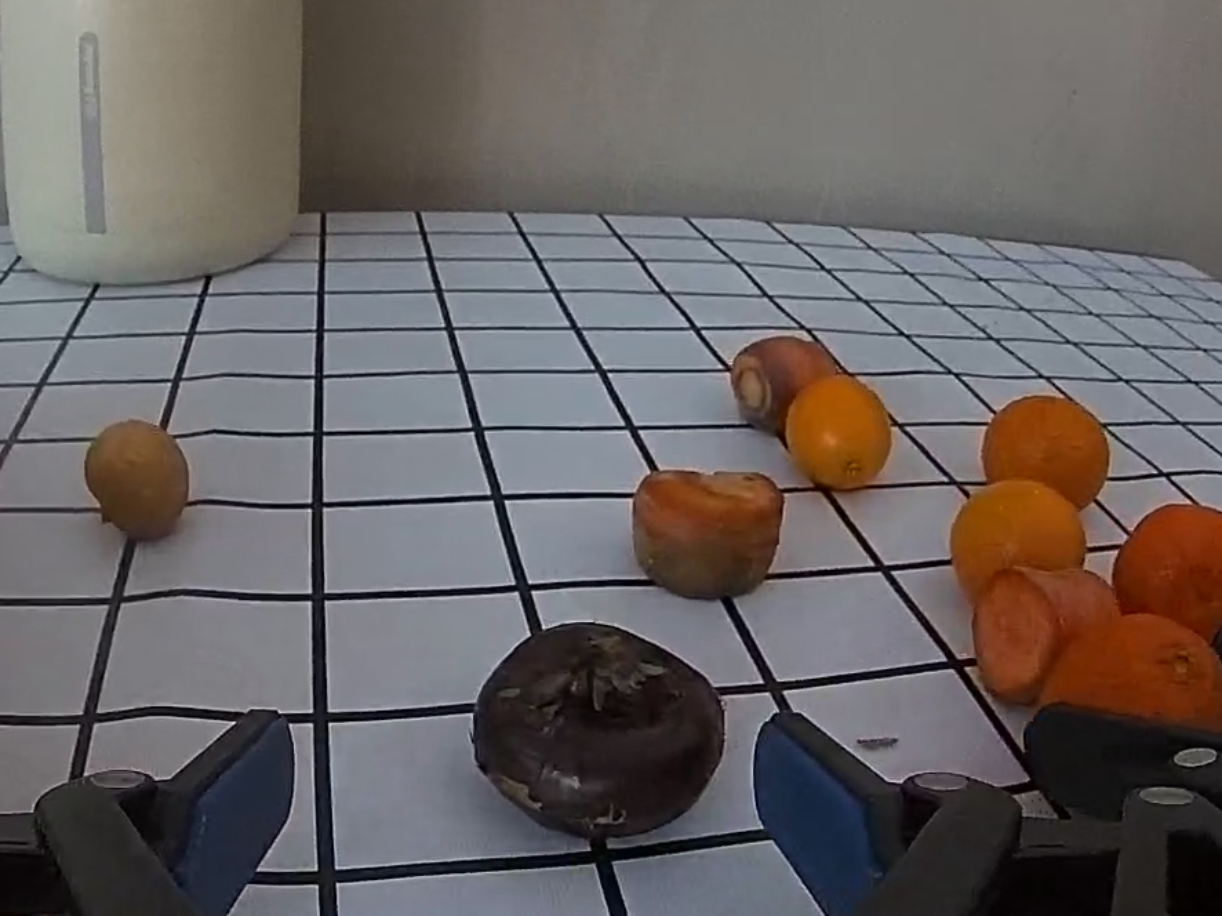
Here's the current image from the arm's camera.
| the dark round fruit real width | 4.3 centimeters. |
